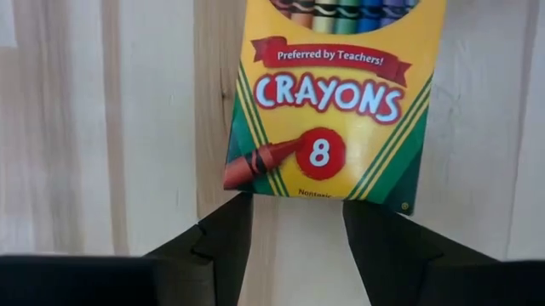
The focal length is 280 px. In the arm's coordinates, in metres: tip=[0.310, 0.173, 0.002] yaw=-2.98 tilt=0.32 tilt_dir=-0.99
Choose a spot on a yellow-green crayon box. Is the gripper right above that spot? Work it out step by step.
Yellow-green crayon box: pixel (332, 99)
Going straight down, the gripper lands at: (300, 193)
Offset right in the image ≈ 0.011 m
Offset up in the image ≈ 0.039 m
Image right, in the arm's axes = (cos(yaw), sin(yaw)) = (cos(-2.98), sin(-2.98)) = (-0.987, -0.161)
Image up, in the arm's axes = (-sin(yaw), cos(yaw)) = (0.161, -0.987)
Move = offset right * image right + offset up * image up = 0.011 * (-0.987, -0.161) + 0.039 * (0.161, -0.987) = (-0.005, -0.040) m
New position = tip + move = (0.310, 0.173) + (-0.005, -0.040) = (0.305, 0.133) m
Distance to move = sqrt((-0.005)^2 + (-0.040)^2) = 0.040 m
Lined up (within 0.02 m)? 0.040 >= 0.02, so no
